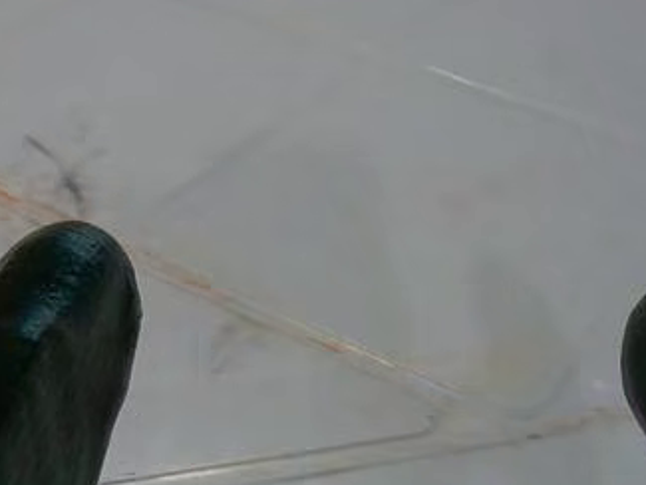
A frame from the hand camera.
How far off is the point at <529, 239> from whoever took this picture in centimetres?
~21.5 centimetres.
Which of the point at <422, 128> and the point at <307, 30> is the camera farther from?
The point at <307, 30>.
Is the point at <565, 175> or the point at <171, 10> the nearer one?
The point at <565, 175>.
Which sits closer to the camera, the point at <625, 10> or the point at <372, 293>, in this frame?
The point at <372, 293>.
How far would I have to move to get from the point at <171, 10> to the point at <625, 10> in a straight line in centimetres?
~16.8 centimetres.
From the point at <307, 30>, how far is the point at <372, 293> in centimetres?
~12.7 centimetres.
